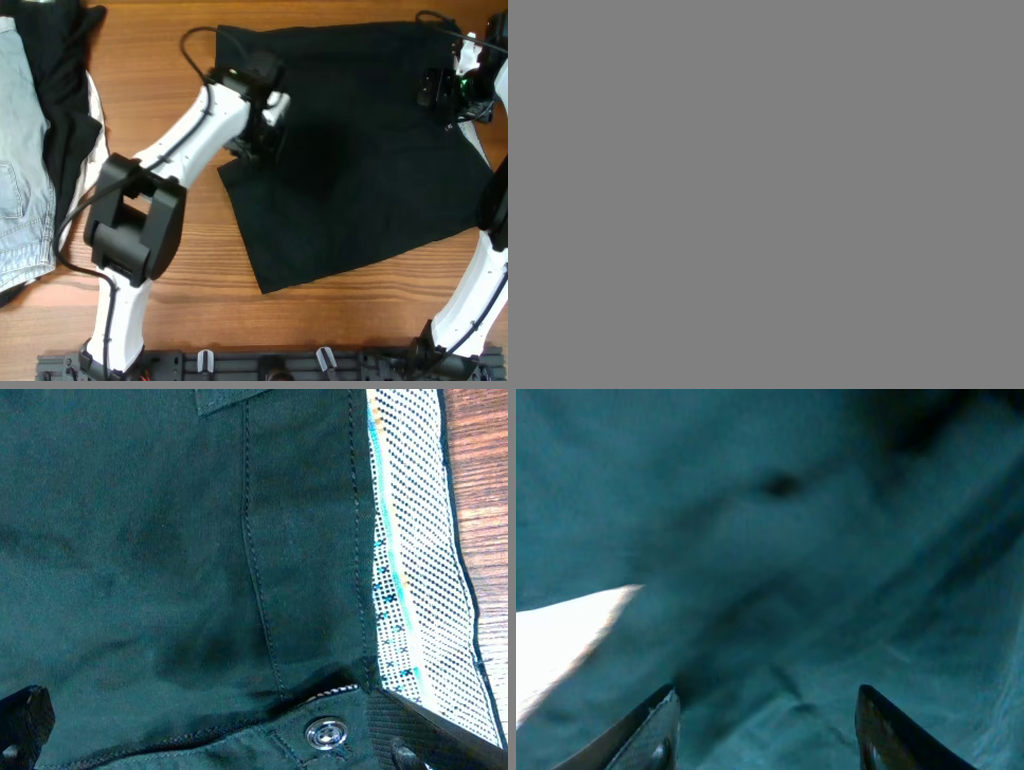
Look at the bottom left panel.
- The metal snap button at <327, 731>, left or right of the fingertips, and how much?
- right by 46 millimetres
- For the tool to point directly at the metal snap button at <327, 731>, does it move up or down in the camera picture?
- down
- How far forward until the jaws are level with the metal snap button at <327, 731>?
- 24 millimetres
